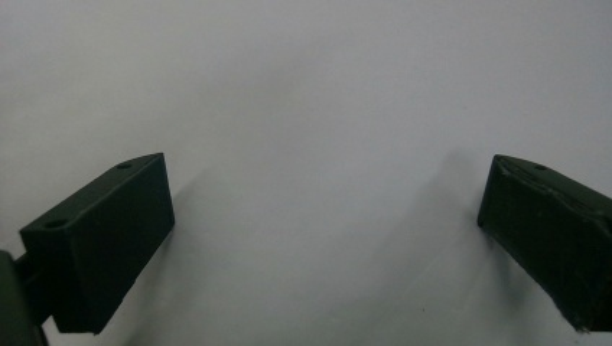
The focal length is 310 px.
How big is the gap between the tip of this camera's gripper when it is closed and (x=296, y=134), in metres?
0.01

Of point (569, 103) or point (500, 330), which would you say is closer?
point (500, 330)

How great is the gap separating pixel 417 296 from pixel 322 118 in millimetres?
65

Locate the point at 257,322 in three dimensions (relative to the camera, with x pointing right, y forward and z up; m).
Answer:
(-0.013, 0.086, -0.041)

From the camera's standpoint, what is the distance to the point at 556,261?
62mm

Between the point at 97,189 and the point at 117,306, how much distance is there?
0.03 metres

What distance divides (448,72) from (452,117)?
0.02 m

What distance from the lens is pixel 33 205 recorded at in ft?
0.33

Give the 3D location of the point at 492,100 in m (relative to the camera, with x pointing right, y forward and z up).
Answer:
(0.071, 0.118, 0.028)

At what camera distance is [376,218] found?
3.88 inches

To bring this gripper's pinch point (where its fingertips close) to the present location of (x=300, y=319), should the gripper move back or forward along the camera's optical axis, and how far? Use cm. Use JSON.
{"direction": "back", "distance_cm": 2.1}

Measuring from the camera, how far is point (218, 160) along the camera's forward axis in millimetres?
106

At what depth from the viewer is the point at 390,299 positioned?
3.50 inches

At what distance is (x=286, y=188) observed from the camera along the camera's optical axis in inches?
4.04

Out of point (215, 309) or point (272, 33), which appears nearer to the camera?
point (215, 309)

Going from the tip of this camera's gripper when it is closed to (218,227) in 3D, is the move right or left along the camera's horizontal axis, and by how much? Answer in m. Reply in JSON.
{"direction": "left", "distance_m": 0.032}

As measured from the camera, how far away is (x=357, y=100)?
0.12 m

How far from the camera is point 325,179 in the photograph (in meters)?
0.10

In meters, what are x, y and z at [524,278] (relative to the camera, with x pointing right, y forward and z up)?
(0.059, 0.084, -0.029)

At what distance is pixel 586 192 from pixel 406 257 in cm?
4.6

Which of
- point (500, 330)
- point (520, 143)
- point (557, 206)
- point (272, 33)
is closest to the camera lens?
point (557, 206)

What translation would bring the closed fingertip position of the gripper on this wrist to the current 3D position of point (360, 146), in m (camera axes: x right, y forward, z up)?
(0.014, 0.002, 0.005)

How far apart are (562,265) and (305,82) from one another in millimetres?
94

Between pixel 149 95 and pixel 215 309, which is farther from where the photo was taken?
pixel 149 95

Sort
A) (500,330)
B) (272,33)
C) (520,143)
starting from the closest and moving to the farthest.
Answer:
(500,330), (520,143), (272,33)

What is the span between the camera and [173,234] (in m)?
0.10
